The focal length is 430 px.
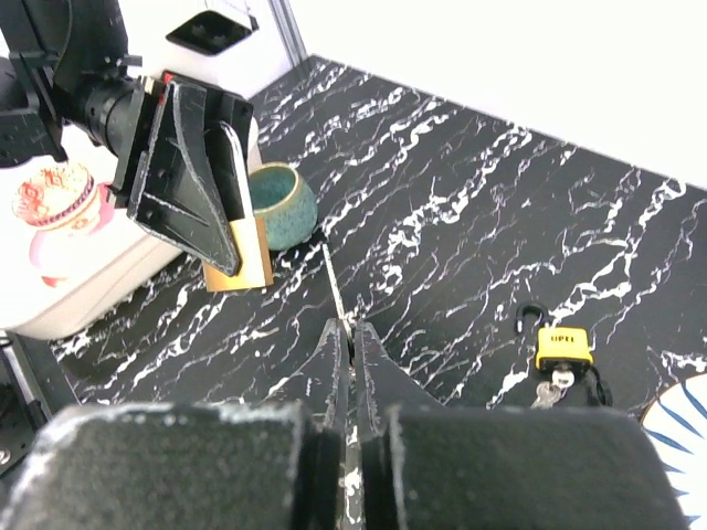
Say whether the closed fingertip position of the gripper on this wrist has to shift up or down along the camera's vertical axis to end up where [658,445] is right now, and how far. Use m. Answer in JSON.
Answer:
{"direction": "down", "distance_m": 0.132}

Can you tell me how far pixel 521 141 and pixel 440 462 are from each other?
2.223ft

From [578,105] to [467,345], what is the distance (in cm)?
35.7

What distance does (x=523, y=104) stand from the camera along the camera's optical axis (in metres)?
0.630

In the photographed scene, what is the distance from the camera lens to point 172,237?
0.950ft

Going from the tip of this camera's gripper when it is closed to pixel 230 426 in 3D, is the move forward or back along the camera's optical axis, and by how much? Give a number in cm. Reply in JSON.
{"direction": "back", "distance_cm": 11.6}

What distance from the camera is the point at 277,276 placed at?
584mm

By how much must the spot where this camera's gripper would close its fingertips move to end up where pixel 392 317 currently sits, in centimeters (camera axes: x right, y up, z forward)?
(4.3, -3.7, 36.2)

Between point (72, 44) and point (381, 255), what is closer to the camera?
point (72, 44)

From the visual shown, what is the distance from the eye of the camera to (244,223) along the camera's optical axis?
280mm

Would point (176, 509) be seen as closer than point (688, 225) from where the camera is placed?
Yes

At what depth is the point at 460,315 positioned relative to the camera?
493 millimetres

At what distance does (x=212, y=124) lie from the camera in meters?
0.296

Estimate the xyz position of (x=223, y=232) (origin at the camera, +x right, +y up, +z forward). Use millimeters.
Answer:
(-86, 24, 277)

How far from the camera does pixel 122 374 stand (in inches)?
21.48

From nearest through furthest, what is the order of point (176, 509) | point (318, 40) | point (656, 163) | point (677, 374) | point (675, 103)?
1. point (176, 509)
2. point (677, 374)
3. point (675, 103)
4. point (656, 163)
5. point (318, 40)

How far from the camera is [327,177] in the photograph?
68.1 cm

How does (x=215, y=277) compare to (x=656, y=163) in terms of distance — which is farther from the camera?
(x=656, y=163)

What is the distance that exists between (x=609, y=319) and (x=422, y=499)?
0.498m

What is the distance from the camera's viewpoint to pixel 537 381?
0.432 meters

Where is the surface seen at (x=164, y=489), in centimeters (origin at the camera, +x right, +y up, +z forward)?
(-1.4, -1.6, 3.1)

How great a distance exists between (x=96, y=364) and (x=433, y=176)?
529mm

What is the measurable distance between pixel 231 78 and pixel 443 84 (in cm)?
43.8

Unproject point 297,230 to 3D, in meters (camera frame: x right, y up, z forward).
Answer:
(-0.079, 0.052, 0.572)

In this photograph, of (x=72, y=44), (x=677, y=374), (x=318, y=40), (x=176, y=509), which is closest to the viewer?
(x=176, y=509)

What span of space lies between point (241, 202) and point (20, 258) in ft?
1.900

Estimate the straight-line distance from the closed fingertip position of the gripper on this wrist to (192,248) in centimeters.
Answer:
17.9
